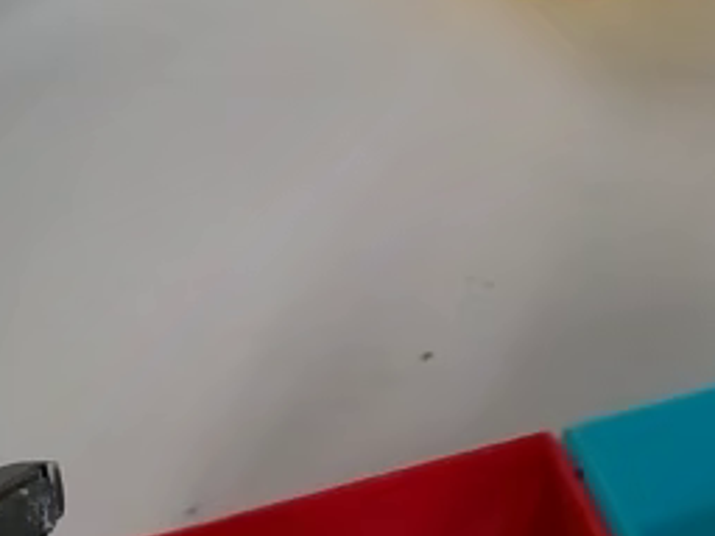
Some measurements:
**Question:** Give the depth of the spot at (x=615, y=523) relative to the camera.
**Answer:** roughly 16.4 centimetres

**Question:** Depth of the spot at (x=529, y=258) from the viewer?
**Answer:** roughly 26.8 centimetres

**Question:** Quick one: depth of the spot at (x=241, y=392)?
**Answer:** roughly 24.3 centimetres

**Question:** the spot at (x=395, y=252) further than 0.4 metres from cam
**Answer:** no

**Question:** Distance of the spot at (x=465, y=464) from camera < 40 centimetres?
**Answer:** yes

